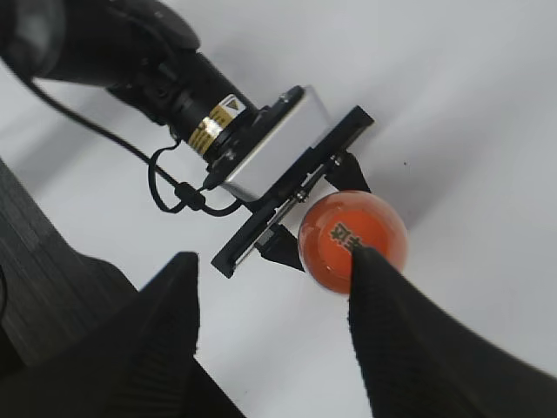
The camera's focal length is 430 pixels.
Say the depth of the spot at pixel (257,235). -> Estimated at 32.2 centimetres.
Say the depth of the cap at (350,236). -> Estimated at 18.2 centimetres.
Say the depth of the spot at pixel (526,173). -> Estimated at 39.8 centimetres.
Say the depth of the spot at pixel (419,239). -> Estimated at 40.6 centimetres.
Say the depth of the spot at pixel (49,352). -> Estimated at 119.0 centimetres.
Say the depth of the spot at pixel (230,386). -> Estimated at 41.9 centimetres.
